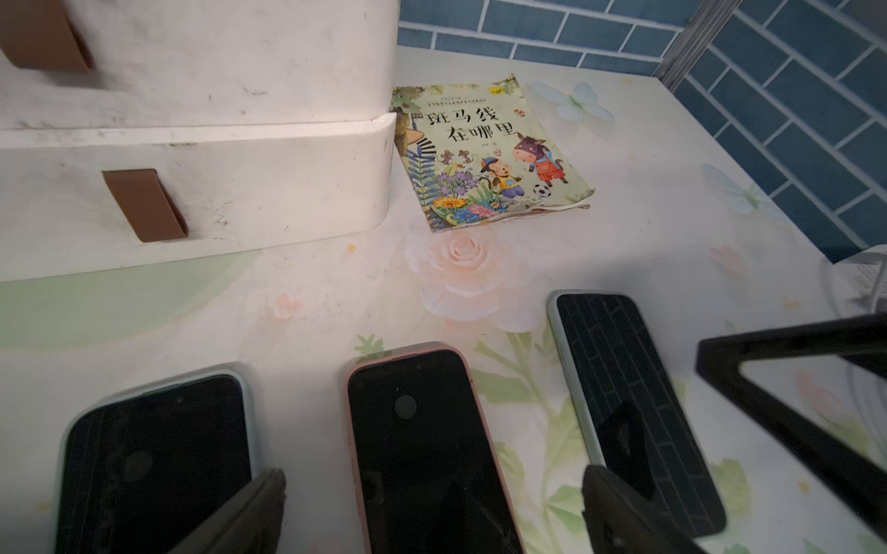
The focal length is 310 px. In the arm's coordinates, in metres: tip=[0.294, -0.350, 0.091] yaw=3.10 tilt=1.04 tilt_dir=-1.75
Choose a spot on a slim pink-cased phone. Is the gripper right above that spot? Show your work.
Slim pink-cased phone: at (414, 351)
Spot straight below the gripper: (399, 483)
Error right in the picture ~ 0.006 m
Error up in the picture ~ 0.068 m
Picture right, in the arm's axes = (cos(yaw), sin(yaw)) = (cos(3.10), sin(3.10)) = (-0.999, 0.042)
Picture up, in the arm's axes = (-sin(yaw), cos(yaw)) = (-0.042, -0.999)
Move = error right * picture right + error up * picture up = 0.006 * (-0.999, 0.042) + 0.068 * (-0.042, -0.999) = (-0.009, -0.068) m
Goal = tip + move = (0.294, -0.350) + (-0.009, -0.068) = (0.285, -0.418) m
Length of the move = sqrt((-0.009)**2 + (-0.068)**2) = 0.069 m
Lined up (within 0.02 m)? 0.069 >= 0.02, so no
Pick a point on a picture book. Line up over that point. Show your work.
Picture book: at (488, 170)
Spot straight below the gripper: (399, 483)
Error right in the picture ~ 0.071 m
Error up in the picture ~ 0.245 m
Picture right, in the arm's axes = (cos(yaw), sin(yaw)) = (cos(3.10), sin(3.10)) = (-0.999, 0.042)
Picture up, in the arm's axes = (-sin(yaw), cos(yaw)) = (-0.042, -0.999)
Move = error right * picture right + error up * picture up = 0.071 * (-0.999, 0.042) + 0.245 * (-0.042, -0.999) = (-0.081, -0.242) m
Goal = tip + move = (0.294, -0.350) + (-0.081, -0.242) = (0.213, -0.592) m
Length of the move = sqrt((-0.081)**2 + (-0.242)**2) = 0.255 m
Lined up before moving (within 0.02 m)? 0.255 >= 0.02, so no
